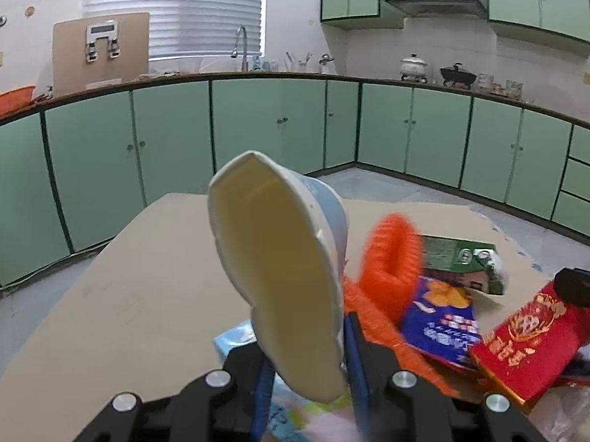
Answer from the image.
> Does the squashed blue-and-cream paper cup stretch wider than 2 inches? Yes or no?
No.
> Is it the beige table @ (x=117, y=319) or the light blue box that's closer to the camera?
The light blue box.
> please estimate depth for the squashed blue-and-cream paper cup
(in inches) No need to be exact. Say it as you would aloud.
Three inches.
